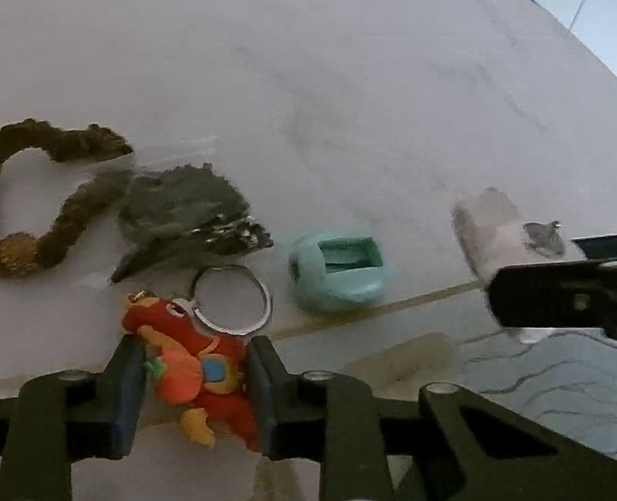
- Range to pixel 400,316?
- 8 inches.
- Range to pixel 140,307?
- 6 inches.
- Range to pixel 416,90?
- 12 inches.
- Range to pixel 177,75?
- 10 inches.
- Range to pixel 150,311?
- 6 inches.
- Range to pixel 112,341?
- 7 inches.
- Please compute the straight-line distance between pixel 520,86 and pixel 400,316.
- 9 inches.
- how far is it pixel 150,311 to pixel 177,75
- 6 inches.
